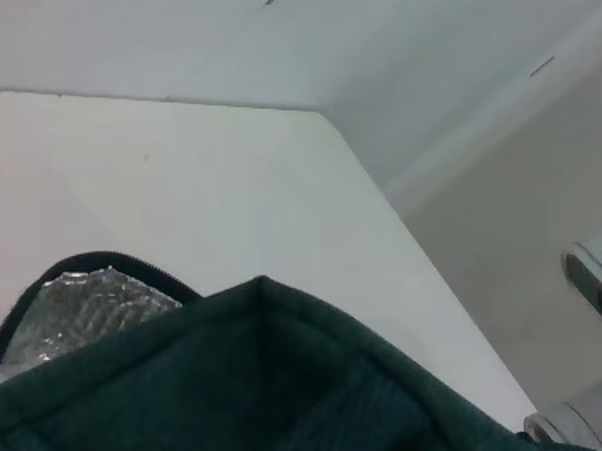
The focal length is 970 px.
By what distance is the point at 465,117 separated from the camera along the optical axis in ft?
4.064

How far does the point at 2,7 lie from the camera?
18.48 inches

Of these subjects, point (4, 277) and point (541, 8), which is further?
point (541, 8)

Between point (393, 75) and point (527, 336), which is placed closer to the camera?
point (393, 75)

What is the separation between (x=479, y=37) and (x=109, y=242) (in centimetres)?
55.6

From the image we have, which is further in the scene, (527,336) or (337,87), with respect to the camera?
(527,336)

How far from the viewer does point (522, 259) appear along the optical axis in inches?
58.88

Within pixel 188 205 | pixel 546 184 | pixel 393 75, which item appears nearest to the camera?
pixel 188 205

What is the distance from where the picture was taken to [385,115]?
1.033 metres

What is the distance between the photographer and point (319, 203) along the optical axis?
773mm

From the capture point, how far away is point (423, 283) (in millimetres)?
843

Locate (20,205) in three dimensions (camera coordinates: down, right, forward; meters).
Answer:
(-0.010, -0.138, 0.494)

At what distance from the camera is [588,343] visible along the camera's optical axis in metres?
1.481

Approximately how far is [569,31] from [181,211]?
0.705m

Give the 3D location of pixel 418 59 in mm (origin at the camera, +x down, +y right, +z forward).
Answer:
(-159, 112, 921)

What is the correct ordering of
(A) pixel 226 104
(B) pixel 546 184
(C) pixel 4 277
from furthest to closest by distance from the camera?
(B) pixel 546 184 → (A) pixel 226 104 → (C) pixel 4 277

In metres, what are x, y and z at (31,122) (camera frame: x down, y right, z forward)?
(-0.057, -0.147, 0.544)

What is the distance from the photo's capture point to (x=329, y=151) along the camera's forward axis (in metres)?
0.860

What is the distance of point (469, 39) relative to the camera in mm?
955

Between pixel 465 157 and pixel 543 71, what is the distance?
8.65 inches

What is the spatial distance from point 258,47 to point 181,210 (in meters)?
0.143

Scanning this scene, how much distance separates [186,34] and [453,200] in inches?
38.20

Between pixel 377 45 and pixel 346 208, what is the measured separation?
0.466 feet
